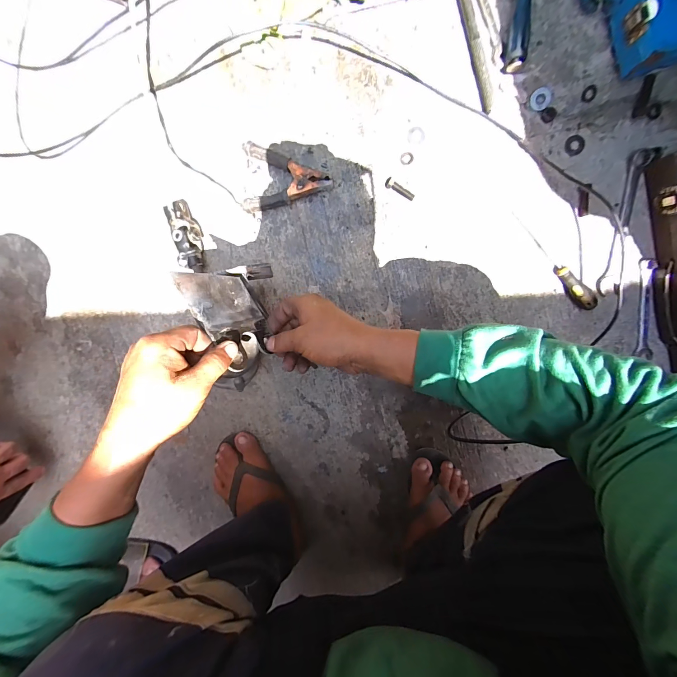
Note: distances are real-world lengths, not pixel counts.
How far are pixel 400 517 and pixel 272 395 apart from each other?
1.068ft

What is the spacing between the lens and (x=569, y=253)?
19.99 inches

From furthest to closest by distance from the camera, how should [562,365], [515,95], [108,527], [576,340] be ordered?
1. [576,340]
2. [515,95]
3. [108,527]
4. [562,365]

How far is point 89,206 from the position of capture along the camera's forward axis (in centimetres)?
53.7

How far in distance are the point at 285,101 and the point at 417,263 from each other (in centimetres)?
32.5

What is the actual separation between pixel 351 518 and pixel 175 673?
1.450 ft

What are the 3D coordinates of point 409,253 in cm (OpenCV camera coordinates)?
(11.4, -13.6, 51.1)

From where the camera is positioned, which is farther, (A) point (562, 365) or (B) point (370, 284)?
(B) point (370, 284)

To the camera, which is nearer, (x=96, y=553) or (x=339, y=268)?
(x=96, y=553)

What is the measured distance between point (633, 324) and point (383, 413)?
0.437 metres

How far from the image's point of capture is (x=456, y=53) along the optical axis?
0.468 meters

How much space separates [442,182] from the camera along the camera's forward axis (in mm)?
492

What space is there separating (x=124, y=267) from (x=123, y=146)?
0.192 m

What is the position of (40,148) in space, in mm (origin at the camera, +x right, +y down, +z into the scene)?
(-494, -316, 533)

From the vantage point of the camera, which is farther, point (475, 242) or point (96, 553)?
point (475, 242)

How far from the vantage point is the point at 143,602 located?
227 millimetres

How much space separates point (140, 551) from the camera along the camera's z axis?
611mm

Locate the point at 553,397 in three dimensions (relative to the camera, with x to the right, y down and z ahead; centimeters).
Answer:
(16.9, 4.6, 25.0)

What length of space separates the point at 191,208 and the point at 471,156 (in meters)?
0.450

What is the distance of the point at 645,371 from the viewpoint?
229 mm

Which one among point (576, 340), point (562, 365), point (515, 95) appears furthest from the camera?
point (576, 340)

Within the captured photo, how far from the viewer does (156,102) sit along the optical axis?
0.505 metres

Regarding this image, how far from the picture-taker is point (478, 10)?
1.510ft
